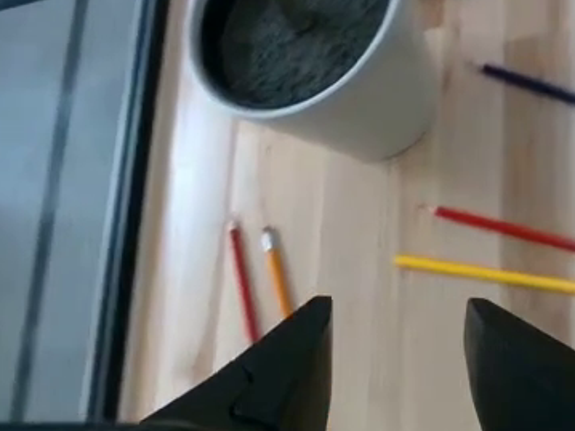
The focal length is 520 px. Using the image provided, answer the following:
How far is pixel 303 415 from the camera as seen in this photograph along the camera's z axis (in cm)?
7.3

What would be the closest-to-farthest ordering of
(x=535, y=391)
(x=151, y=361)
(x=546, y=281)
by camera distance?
(x=535, y=391) → (x=546, y=281) → (x=151, y=361)

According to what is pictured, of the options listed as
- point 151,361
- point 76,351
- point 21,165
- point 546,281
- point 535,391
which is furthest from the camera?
point 21,165

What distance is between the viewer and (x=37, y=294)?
1965 millimetres

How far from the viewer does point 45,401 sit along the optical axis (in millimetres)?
1835

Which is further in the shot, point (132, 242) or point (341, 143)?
point (132, 242)

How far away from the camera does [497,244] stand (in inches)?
12.99

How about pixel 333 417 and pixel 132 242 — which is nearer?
pixel 333 417

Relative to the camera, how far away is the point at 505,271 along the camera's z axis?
0.323m

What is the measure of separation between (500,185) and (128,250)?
327 millimetres

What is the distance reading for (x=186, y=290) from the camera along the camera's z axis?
455mm

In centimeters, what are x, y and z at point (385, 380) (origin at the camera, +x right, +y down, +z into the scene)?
(6.8, 11.5, 35.1)

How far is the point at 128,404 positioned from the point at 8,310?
1796mm

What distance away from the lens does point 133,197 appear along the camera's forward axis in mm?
498

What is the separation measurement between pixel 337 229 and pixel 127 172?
21.9 cm

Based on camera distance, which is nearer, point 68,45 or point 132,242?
point 132,242

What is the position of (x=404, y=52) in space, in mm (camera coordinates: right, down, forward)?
(63, -88, 276)

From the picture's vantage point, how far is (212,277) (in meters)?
0.444

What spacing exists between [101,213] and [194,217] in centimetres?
151.7

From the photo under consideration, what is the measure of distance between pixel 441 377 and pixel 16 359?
196.7 cm

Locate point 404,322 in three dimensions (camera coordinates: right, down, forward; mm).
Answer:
(82, 75, 353)

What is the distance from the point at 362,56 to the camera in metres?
0.250

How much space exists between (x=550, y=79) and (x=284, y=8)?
0.186 m
